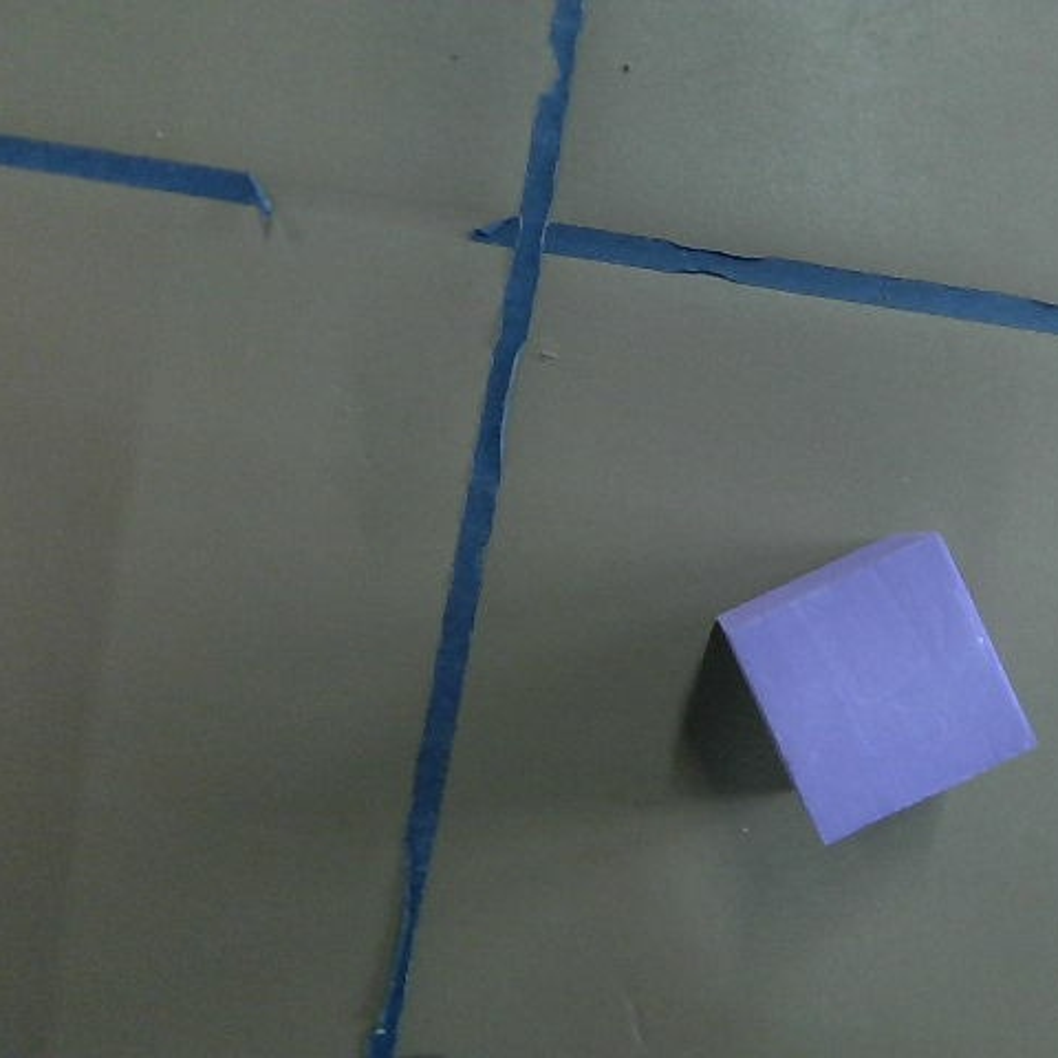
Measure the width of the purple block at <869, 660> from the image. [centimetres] 5.9cm
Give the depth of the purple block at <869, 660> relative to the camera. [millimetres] 258mm
